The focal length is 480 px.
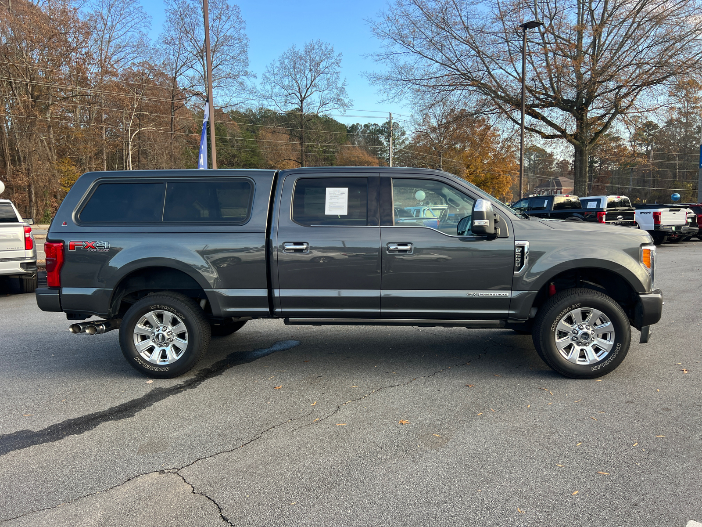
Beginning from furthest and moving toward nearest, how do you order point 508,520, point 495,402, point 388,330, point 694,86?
point 694,86 → point 388,330 → point 495,402 → point 508,520

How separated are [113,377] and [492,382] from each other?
3737mm

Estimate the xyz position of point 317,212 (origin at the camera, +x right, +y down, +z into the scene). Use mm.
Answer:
(-323, -499, 4680)

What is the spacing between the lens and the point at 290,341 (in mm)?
6117

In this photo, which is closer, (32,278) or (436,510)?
(436,510)

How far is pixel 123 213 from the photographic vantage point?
4.79m

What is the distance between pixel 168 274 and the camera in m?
4.92

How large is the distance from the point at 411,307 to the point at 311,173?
5.43 feet

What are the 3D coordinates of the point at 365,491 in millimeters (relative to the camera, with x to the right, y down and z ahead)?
(82, 1312, 2766)

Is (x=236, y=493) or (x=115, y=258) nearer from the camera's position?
(x=236, y=493)

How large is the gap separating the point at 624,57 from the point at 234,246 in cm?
2396

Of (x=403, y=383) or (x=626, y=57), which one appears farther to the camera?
(x=626, y=57)

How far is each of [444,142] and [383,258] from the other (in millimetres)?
23881

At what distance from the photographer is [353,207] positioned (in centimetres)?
466

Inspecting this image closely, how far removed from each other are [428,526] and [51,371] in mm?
4379

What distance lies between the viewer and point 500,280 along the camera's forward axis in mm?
4508

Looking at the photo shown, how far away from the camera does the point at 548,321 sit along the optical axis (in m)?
4.48

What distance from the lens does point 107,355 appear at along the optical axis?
5.59m

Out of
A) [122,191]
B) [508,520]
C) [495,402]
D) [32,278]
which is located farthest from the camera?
[32,278]

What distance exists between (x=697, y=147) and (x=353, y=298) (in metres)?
78.3

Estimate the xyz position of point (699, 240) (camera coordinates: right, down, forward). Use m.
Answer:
(15.65, -1.02, 21.55)

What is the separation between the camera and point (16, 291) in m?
10.1

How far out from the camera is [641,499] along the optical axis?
104 inches
